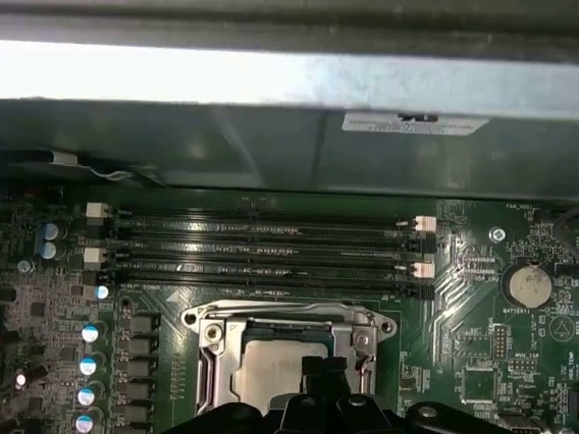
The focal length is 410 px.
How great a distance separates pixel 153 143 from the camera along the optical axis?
12.7 centimetres

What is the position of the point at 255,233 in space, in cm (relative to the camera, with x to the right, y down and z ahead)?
(-1.6, 0.8, 19.4)

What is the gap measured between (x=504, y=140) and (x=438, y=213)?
0.10m

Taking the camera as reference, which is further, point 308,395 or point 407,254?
point 407,254

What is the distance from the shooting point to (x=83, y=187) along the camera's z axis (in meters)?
0.20

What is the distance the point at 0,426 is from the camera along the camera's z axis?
0.19 meters

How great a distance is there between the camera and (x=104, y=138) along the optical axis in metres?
0.13

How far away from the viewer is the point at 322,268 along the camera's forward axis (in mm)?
192

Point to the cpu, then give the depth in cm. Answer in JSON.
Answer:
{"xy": [272, 371], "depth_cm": 18.4}

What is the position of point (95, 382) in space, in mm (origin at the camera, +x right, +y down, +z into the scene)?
(-92, 79, 192)

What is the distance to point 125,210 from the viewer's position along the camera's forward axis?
0.19m

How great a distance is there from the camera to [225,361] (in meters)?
0.19

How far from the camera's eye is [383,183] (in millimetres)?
169

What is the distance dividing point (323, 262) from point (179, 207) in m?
0.07

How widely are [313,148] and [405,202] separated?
0.10 meters

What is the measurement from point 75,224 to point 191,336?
3.09 inches

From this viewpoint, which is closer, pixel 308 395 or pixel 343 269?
pixel 308 395
